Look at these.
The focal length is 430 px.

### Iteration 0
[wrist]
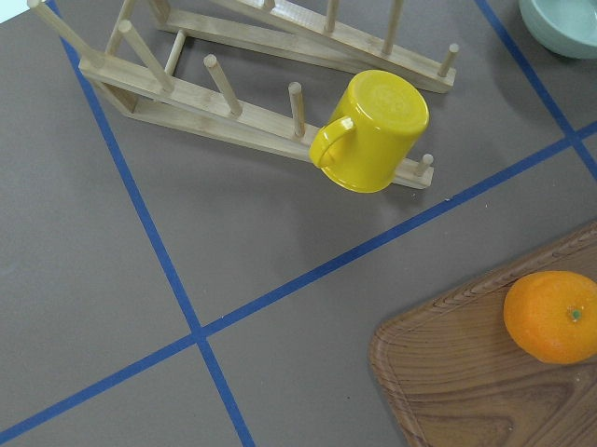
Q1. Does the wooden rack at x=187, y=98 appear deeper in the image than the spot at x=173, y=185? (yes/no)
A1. No.

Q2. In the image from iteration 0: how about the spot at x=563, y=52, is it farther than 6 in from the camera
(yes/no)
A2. Yes.


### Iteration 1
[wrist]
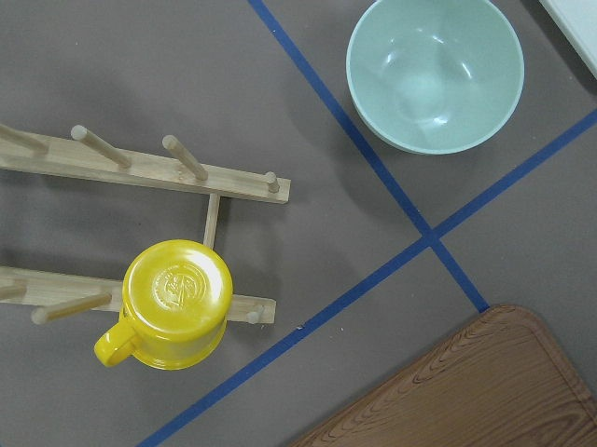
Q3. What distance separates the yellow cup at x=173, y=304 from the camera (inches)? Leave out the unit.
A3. 10.2

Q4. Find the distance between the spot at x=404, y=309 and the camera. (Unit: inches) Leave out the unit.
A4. 14.5

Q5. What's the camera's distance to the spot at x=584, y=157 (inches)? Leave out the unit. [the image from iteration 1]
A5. 14.9

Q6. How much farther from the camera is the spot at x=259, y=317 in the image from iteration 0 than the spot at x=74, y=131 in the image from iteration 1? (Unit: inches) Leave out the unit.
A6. 6.1

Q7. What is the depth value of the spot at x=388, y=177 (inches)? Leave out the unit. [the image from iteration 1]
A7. 14.8

